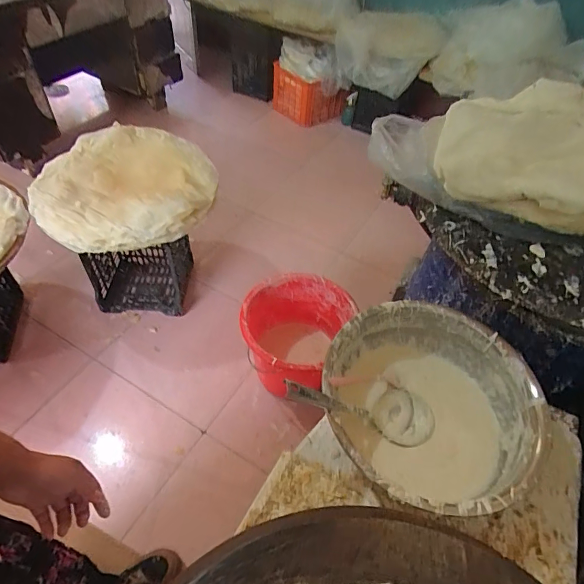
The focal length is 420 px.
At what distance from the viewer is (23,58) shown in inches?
66.73

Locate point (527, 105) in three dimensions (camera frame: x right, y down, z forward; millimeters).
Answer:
(500, -395, 883)

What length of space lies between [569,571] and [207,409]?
41.33 inches

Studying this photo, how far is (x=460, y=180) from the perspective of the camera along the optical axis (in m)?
0.852

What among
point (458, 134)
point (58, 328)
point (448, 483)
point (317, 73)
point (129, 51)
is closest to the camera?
point (448, 483)

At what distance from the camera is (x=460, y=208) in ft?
2.817

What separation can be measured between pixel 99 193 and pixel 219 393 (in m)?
0.755

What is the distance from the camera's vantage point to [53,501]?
557mm

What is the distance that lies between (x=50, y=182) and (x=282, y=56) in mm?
1847

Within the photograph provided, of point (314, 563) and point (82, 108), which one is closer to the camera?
point (314, 563)

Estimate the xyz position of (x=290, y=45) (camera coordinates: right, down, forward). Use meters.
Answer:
(-0.010, -1.389, 2.348)

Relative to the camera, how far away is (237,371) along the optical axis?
1492 mm

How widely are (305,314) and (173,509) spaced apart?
72.8 cm

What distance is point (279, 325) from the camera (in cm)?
149.0

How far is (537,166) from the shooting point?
0.741 m

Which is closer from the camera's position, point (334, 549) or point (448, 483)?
point (334, 549)

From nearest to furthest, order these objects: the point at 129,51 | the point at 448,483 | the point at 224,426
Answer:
the point at 448,483 → the point at 224,426 → the point at 129,51

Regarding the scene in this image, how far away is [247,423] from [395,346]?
2.220ft

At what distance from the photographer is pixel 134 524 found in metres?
1.174

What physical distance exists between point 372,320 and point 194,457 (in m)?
0.822

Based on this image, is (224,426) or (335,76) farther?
(335,76)

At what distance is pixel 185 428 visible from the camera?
4.508 ft

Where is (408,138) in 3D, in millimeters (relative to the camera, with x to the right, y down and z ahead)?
(294, -389, 1052)
